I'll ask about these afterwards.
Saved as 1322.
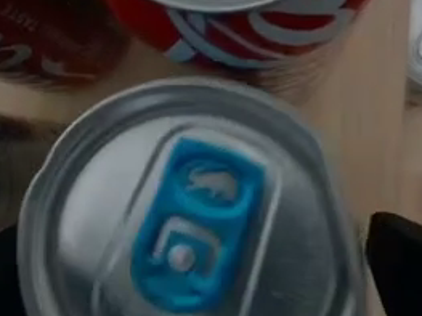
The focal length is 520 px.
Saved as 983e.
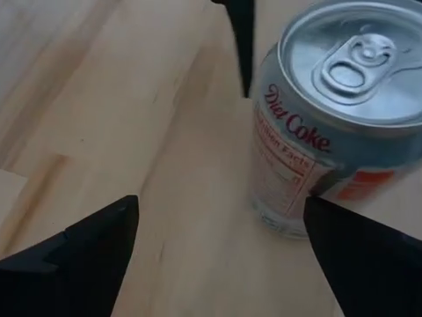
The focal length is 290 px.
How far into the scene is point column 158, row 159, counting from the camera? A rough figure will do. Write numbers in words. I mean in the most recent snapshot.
twenty-two centimetres

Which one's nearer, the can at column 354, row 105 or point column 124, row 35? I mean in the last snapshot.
the can at column 354, row 105

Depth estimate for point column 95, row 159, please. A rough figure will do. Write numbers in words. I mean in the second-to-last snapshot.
nine centimetres

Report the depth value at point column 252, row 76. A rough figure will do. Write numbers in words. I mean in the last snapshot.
fifteen centimetres

